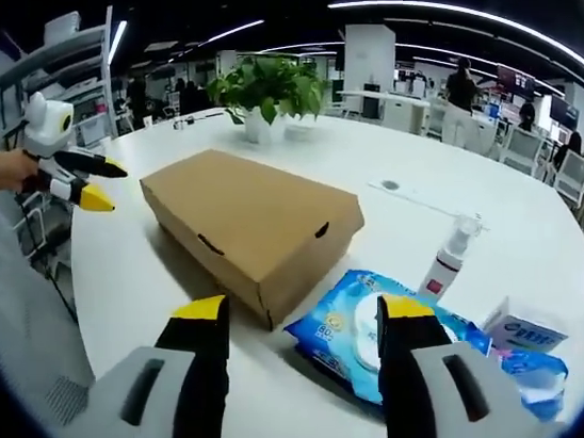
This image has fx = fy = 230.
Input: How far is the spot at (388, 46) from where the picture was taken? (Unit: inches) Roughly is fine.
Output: 153in
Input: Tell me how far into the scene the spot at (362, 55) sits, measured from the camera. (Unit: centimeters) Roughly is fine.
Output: 420cm
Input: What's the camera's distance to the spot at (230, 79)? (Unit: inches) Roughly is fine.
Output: 23in
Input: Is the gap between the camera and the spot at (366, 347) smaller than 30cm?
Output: yes
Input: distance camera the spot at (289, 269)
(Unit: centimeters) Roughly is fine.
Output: 18cm
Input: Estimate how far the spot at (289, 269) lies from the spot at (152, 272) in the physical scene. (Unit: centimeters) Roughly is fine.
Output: 22cm
